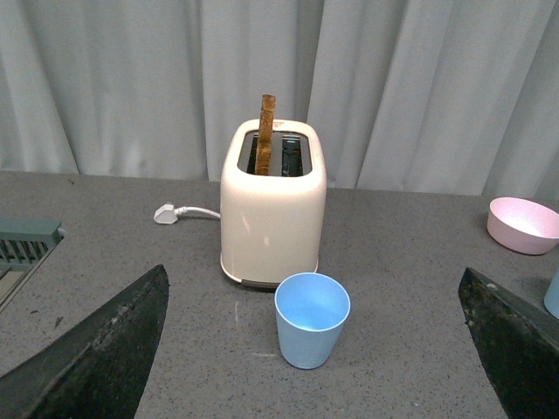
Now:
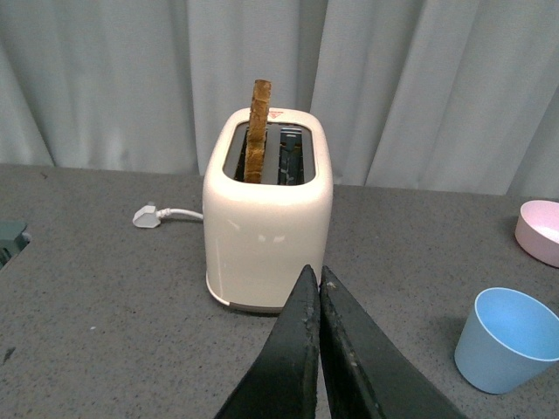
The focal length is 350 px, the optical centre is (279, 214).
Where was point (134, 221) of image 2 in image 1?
[155, 217]
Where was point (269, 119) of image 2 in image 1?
[273, 127]
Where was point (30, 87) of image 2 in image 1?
[62, 105]
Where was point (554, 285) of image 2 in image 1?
[518, 267]
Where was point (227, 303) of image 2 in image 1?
[239, 280]
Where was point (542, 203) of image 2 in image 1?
[510, 200]
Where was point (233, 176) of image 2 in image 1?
[246, 170]
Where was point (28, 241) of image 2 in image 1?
[62, 236]
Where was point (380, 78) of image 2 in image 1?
[366, 93]
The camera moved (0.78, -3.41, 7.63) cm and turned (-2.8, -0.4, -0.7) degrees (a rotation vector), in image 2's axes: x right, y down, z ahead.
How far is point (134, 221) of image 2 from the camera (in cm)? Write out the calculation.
In image 1: (155, 217)
Lens distortion: small
Without the rotation = (155, 217) rotated by (2.8, 0.4, 0.7) degrees = (158, 198)
Disparity in x = 158 - 134 = 24 px
Pixels from centre = 158 - 279 = -121 px
Depth = (focal length · move right - pixels from centre · move ahead) / disparity = (350 · 0.78 - (-121) · 7.63) / 24 = (273 - (-923.23)) / 24 = 1196.23 / 24 = 49.8 cm
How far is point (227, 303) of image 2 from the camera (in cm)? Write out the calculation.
In image 1: (239, 280)
Lens distortion: small
Without the rotation = (239, 280) rotated by (2.8, 0.4, 0.7) degrees = (241, 262)
Disparity in y = 262 - 303 = -41 px
Pixels from centre = 262 - 214 = 48 px
Depth = (focal length · move down - pixels from centre · move ahead) / disparity = (350 · (-3.41) - 48 · 7.63) / (-41) = (-1193.5 - 366.24) / (-41) = -1559.74 / (-41) = 38.0 cm
